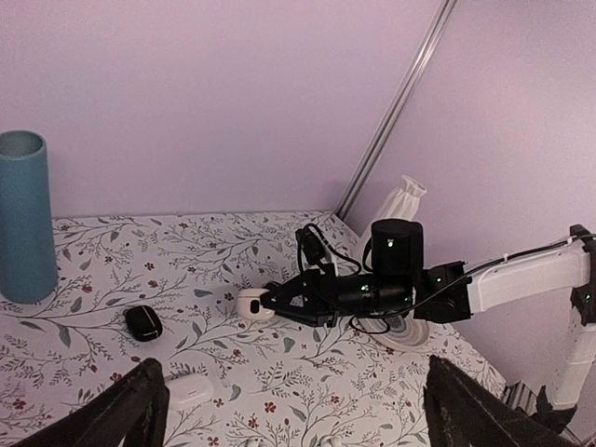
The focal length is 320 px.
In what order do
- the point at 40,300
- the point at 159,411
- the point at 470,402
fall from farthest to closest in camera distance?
the point at 40,300 → the point at 159,411 → the point at 470,402

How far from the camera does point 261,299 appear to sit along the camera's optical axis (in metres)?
0.42

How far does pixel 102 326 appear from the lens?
13.96 inches

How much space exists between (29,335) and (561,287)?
676 mm

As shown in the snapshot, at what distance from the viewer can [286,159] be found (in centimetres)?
73.5

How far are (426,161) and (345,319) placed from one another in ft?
1.60

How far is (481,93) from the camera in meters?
0.67

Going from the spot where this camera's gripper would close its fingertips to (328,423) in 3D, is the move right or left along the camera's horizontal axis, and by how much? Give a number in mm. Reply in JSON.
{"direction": "right", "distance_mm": 45}

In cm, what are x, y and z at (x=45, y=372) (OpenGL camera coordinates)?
(-29.1, -17.9, -26.0)

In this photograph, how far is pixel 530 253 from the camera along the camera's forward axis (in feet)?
1.13

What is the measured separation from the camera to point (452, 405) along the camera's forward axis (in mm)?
73

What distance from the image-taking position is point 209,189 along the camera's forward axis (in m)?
0.65

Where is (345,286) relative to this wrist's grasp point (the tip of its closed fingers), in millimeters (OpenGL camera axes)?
(66, -36, -311)

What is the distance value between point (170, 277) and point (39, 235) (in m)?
0.23

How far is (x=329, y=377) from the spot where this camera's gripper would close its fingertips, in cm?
40.3

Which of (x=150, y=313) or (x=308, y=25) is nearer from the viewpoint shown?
(x=150, y=313)

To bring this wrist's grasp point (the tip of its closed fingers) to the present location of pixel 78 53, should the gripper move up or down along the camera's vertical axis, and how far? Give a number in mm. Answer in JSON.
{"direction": "up", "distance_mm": 290}

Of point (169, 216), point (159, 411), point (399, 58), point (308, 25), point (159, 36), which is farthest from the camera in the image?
point (399, 58)

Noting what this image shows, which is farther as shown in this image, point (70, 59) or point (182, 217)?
point (182, 217)

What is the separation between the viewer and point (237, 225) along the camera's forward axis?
695 millimetres

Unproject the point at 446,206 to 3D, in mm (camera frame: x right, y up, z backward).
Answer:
(394, 33, -764)

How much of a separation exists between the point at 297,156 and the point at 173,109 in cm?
33.5

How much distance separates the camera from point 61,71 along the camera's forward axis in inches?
13.35

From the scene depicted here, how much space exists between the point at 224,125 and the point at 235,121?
0.02m

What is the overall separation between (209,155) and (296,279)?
0.32 m

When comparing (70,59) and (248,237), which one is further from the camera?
(248,237)

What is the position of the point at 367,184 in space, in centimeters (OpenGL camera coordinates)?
(22.0, 10.4, -94.5)
